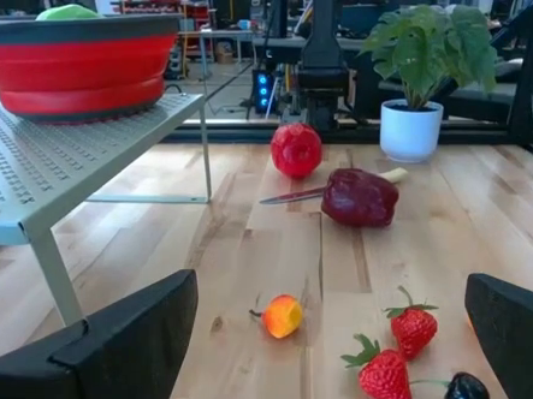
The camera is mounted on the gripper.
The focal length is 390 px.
> Sliding the small orange fruit seen at (283, 314) straight sideways in the image until it meets the strawberry seen at (384, 382), which direction would it travel: right or left?
A: left
B: right
B
> The arm nudges the small orange fruit seen at (283, 314) directly toward the strawberry seen at (384, 382). In which image direction does the small orange fruit seen at (283, 314) move, left or right?
A: right
B: left
A
